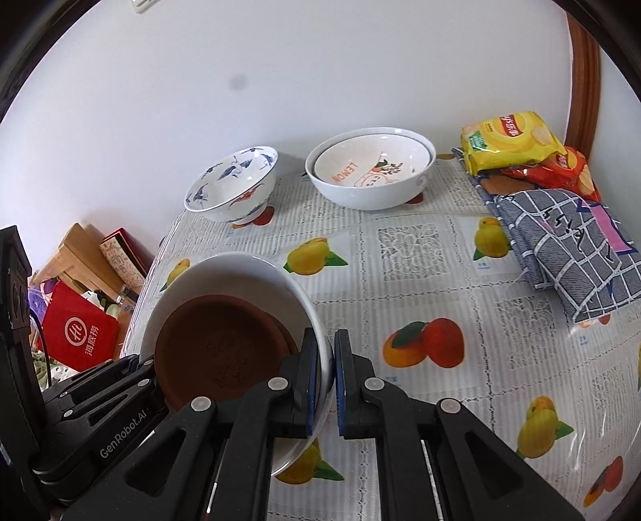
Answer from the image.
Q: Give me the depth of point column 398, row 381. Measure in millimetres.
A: Around 210 mm.
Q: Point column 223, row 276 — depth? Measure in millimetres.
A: Around 140 mm.
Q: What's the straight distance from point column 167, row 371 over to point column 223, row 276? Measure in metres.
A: Around 0.065 m.
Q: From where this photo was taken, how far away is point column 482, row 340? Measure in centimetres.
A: Around 20.7 cm.
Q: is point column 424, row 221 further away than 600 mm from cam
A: No.
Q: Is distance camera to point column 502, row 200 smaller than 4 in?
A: No.
